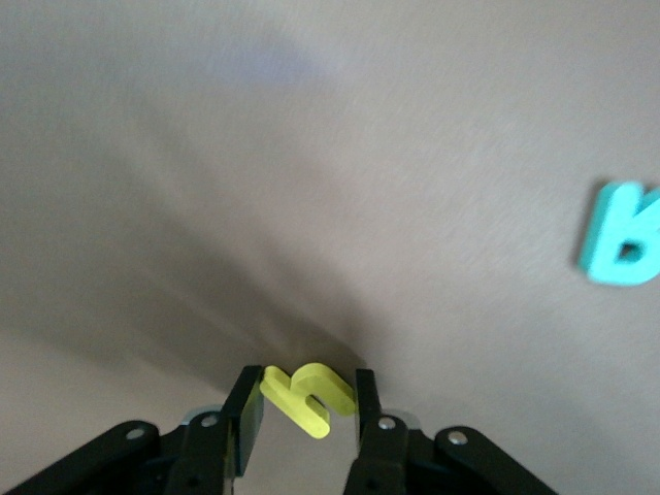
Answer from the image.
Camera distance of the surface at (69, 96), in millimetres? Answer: 133 mm
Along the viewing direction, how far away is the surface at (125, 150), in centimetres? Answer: 13.8 cm
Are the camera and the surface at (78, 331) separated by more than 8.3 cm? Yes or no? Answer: yes
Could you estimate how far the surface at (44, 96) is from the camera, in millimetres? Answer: 133 mm
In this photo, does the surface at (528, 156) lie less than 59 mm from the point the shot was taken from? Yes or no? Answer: no
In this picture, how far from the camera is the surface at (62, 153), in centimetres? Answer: 13.8 cm
